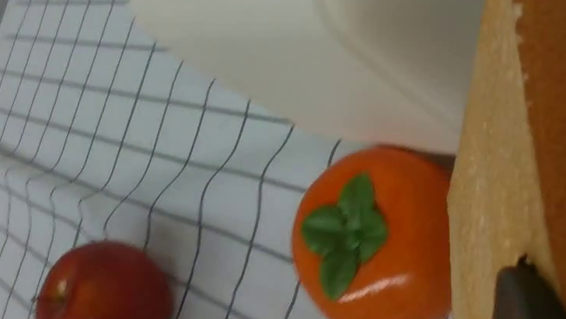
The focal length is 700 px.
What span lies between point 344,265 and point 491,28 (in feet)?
0.557

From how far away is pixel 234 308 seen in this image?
0.436 meters

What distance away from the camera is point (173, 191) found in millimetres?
510

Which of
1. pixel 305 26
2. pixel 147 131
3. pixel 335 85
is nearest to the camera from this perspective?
pixel 305 26

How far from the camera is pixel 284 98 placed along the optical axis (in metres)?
0.313

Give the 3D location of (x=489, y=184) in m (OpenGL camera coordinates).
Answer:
(0.048, -0.006, -0.162)

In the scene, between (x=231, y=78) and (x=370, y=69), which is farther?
(x=231, y=78)

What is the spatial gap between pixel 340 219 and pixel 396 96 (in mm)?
83

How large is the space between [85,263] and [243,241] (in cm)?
10.0

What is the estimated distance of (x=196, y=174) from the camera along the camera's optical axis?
499 mm

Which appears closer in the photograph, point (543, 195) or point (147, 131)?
point (543, 195)

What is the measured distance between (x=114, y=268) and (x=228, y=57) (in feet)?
0.713

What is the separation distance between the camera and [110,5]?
684 millimetres

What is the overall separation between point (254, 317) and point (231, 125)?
13.7 cm

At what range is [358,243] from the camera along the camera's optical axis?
0.305 meters

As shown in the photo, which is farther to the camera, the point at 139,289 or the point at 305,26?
the point at 139,289

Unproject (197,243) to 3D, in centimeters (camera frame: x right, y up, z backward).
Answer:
(-5.7, -5.6, -47.8)

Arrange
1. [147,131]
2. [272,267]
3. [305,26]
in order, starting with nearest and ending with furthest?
[305,26] → [272,267] → [147,131]

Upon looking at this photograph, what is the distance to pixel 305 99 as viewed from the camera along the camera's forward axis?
300 mm

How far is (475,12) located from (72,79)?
52.6 centimetres

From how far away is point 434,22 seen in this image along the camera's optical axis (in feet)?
0.783

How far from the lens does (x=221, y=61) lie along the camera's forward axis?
29.0 cm

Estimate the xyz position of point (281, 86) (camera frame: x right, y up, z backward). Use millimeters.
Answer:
(-1, 30, -293)
